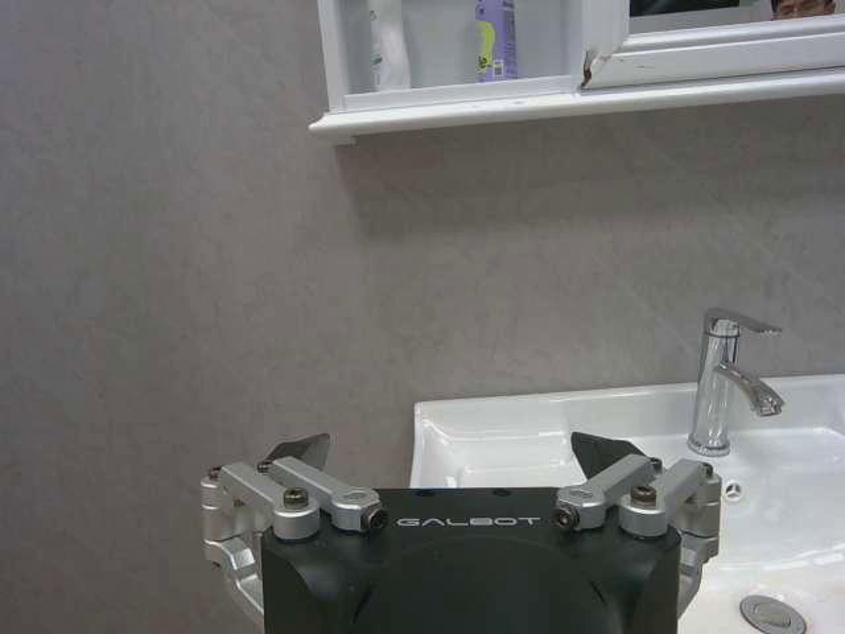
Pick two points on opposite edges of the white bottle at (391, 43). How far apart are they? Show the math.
True span ≈ 3.6 cm
Edge pixels: (373, 45), (405, 43)
Span in pixels = √((405 − 373)² + (45 − 43)²) = 32 px
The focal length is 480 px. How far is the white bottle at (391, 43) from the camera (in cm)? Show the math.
Depth = focal length × true span ÷ span in pixels = 480 × 3.6 ÷ 32 = 54.0 cm
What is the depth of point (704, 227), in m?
0.623
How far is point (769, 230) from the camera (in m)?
0.621
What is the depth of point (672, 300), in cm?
64.8
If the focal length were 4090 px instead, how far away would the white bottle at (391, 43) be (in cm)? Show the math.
Depth = focal length × true span ÷ span in pixels = 4090 × 3.6 ÷ 32 = 460.1 cm
